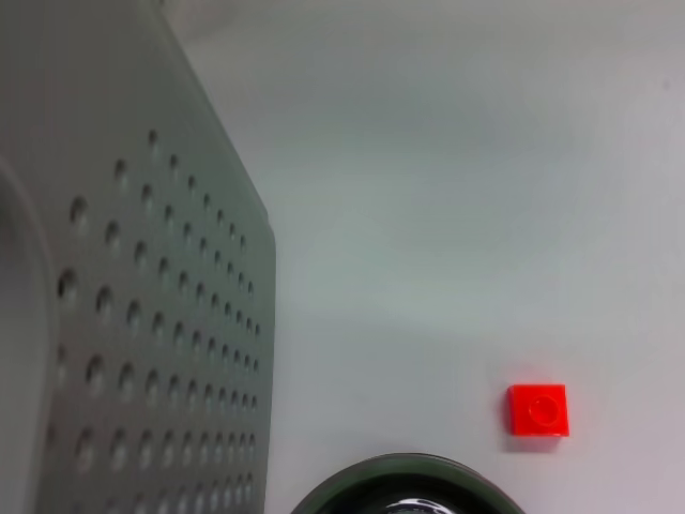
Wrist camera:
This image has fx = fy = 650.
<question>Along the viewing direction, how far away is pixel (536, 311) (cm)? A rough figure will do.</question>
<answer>22 cm</answer>
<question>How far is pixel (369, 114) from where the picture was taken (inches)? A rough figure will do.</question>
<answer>9 in</answer>
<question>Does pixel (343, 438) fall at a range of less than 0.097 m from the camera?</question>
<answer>no</answer>
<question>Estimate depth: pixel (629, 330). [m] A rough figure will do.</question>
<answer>0.21 m</answer>
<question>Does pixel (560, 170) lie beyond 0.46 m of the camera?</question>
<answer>no</answer>
